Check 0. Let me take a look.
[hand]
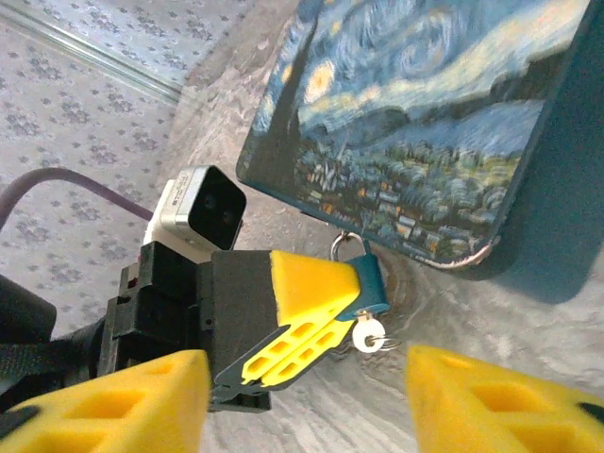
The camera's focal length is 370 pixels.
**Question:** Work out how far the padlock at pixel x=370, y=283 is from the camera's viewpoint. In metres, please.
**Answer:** 0.158

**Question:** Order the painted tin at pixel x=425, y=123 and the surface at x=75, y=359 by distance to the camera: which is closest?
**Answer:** painted tin at pixel x=425, y=123

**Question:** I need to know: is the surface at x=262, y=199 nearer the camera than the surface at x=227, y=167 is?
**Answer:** Yes.

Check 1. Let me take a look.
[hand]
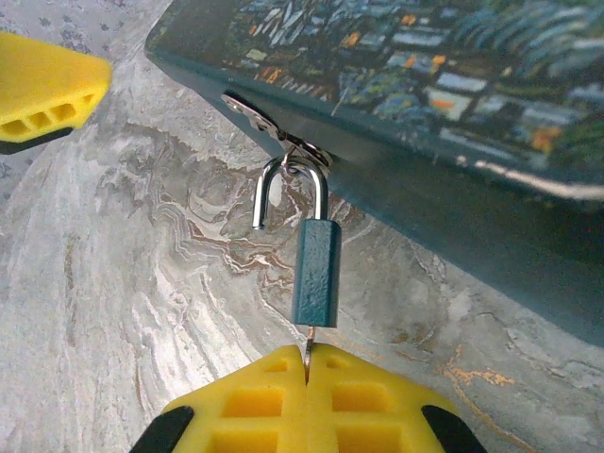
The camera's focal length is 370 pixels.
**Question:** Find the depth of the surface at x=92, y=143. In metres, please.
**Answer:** 0.392

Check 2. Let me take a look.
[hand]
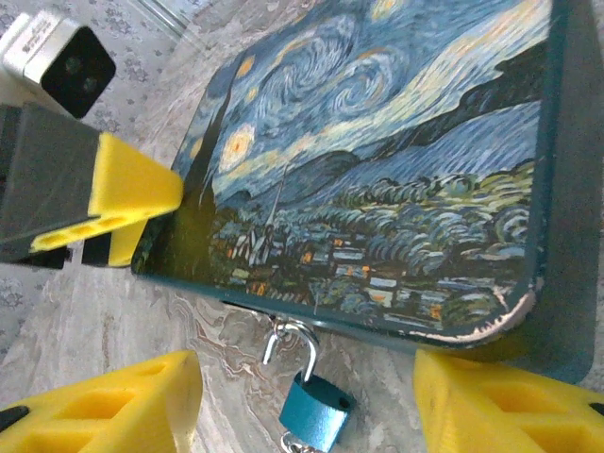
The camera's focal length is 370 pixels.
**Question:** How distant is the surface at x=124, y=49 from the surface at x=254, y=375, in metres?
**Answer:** 0.694

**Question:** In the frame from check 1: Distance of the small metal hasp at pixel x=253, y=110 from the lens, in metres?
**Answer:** 0.096

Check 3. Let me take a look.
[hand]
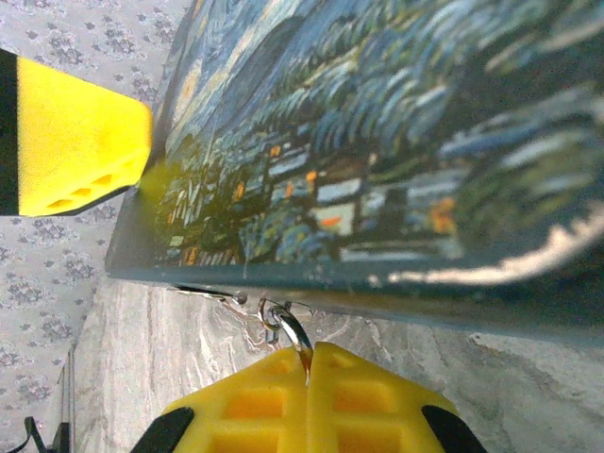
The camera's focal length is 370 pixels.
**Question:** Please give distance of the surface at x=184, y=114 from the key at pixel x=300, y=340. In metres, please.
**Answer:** 0.071

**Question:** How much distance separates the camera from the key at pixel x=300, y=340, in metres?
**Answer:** 0.093

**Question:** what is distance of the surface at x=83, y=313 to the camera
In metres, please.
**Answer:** 0.653

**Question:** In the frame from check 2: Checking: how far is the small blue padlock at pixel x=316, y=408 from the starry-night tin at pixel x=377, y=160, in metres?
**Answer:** 0.096

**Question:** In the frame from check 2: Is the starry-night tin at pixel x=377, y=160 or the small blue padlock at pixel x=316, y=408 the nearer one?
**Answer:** starry-night tin

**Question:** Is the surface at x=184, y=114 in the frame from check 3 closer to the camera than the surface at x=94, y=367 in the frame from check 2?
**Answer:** Yes.

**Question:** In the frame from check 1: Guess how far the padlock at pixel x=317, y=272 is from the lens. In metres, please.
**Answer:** 0.085

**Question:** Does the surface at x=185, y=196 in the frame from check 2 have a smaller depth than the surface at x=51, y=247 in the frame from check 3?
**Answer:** Yes.

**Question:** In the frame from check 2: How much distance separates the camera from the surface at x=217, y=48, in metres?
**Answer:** 0.491

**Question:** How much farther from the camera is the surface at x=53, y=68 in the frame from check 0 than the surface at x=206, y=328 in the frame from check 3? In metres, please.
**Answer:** 0.418

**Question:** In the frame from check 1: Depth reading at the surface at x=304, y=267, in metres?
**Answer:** 0.086

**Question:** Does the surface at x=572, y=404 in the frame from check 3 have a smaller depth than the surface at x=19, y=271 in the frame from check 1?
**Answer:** Yes.

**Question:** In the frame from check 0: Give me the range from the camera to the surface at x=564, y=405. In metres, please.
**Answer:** 0.063

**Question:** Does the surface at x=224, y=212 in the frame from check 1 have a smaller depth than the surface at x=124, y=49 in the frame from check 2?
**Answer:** Yes.

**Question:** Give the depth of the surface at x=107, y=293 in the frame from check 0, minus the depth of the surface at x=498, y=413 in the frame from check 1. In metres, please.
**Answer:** 0.568

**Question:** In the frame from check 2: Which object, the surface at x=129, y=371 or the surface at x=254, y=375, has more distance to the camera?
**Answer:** surface at x=254, y=375

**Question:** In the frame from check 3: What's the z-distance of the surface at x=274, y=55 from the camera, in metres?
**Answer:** 0.067

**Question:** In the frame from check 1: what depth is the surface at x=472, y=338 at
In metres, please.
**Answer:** 0.100

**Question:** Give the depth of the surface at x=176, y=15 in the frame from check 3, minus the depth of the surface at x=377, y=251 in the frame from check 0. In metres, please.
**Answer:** 0.448

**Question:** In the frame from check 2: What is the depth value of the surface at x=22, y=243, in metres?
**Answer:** 0.127

